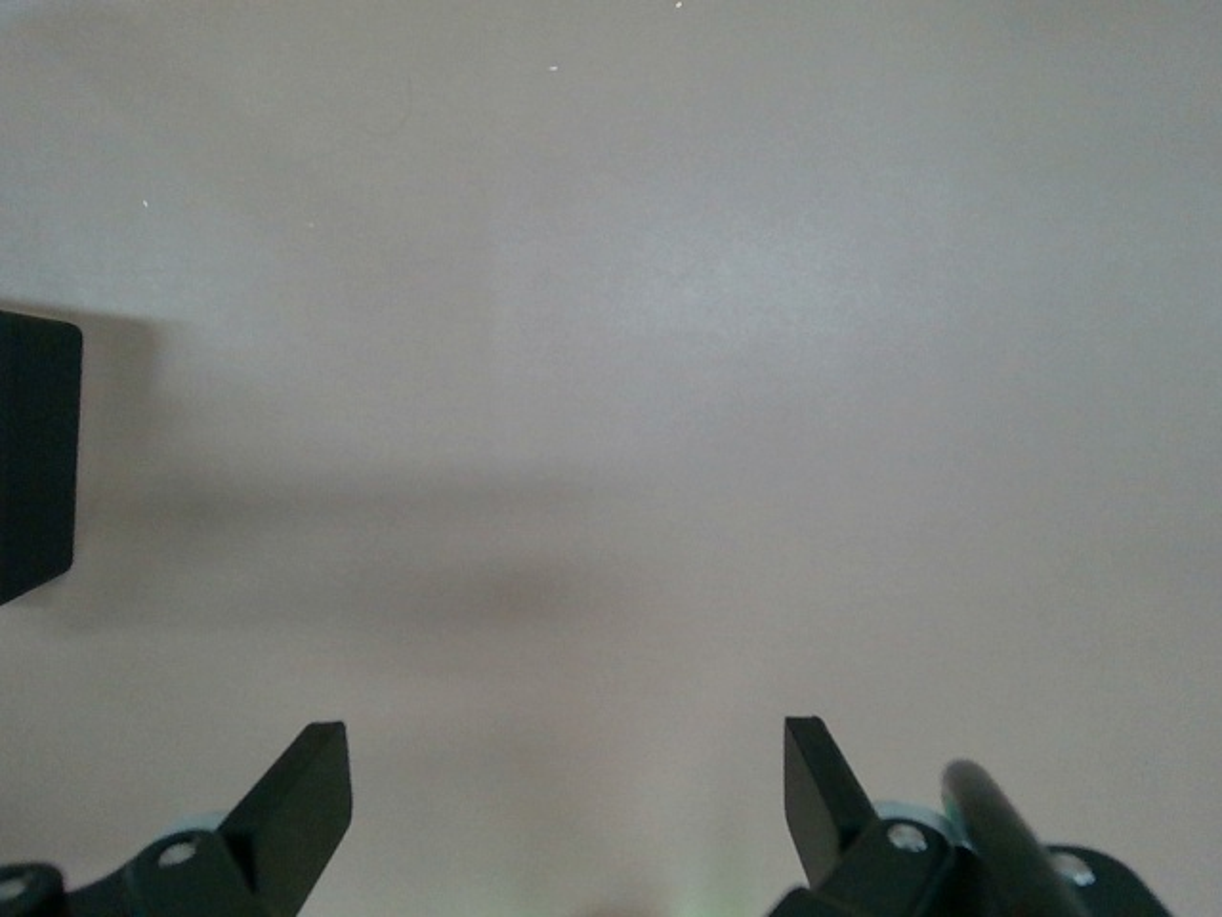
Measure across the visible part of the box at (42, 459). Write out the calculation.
Physical size ≈ 22.3 cm
Edges: (42, 318), (42, 585)
Size in pixels = 585 − 318 = 267 px
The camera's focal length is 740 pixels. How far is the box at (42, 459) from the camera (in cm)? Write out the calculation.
Distance = focal length × physical size ÷ size in pixels = 740 × 22.3 ÷ 267 = 61.8 cm
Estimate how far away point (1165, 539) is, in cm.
65.1
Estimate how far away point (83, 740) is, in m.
0.688
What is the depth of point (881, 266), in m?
0.622
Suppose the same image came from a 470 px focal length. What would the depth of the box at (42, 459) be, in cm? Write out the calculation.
Distance = focal length × physical size ÷ size in pixels = 470 × 22.3 ÷ 267 = 39.3 cm
